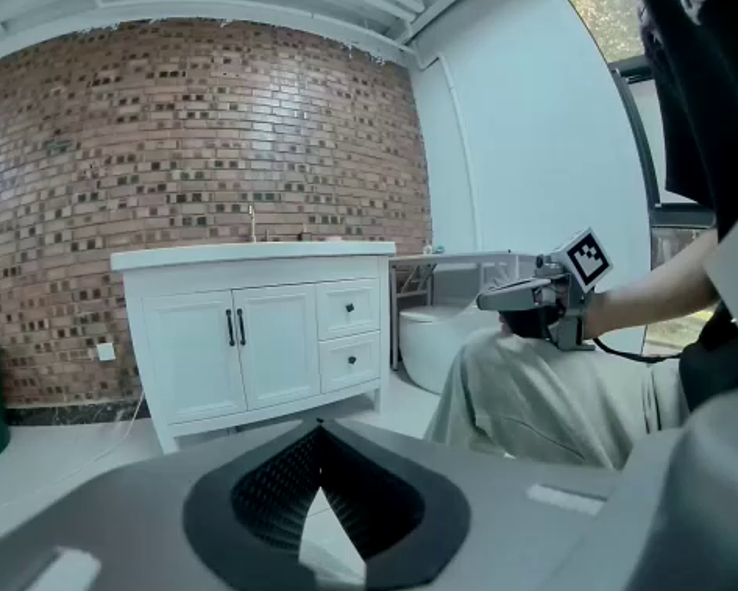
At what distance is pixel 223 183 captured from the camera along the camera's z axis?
1.000 m

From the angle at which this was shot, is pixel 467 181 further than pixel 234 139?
Yes

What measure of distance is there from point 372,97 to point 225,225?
1512mm

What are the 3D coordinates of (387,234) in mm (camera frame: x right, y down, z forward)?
(138, -432, 1673)

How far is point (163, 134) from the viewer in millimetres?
778

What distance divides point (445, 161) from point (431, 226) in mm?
535

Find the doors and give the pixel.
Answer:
[258,346]

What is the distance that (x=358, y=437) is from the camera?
88 millimetres

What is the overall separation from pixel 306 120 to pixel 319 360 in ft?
4.651

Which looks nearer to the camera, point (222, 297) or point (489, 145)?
point (222, 297)

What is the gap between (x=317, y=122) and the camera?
129.9 cm

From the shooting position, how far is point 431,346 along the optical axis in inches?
48.56

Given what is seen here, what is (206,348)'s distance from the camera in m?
0.628

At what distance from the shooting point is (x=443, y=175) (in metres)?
1.787

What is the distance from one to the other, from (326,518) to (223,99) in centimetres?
195.5

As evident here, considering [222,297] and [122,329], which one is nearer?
[222,297]

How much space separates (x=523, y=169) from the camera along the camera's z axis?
1.303 m

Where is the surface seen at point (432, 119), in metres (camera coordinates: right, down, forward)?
(0.584, -1.464, 1.747)
